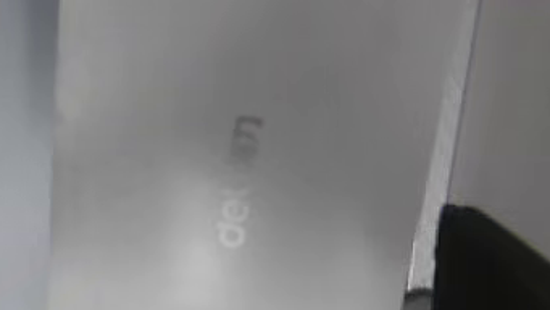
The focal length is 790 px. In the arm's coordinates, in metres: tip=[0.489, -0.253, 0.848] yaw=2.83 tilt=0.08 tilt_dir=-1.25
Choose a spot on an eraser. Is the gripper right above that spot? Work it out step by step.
Eraser: at (257, 113)
Where the gripper would land: (206, 204)
Offset right in the image: about 0.009 m
Offset up in the image: about 0.018 m
Image right, in the arm's axes = (cos(yaw), sin(yaw)) = (cos(2.83), sin(2.83)) = (-0.952, 0.307)
Image up, in the arm's axes = (-sin(yaw), cos(yaw)) = (-0.307, -0.952)
Move = offset right * image right + offset up * image up = 0.009 * (-0.952, 0.307) + 0.018 * (-0.307, -0.952) = (-0.014, -0.014) m
New position = tip + move = (0.489, -0.253) + (-0.014, -0.014) = (0.475, -0.267) m
Length of the move = sqrt((-0.014)^2 + (-0.014)^2) = 0.01980 m
Lined up (within 0.02 m)? 0.01980 < 0.02, so yes
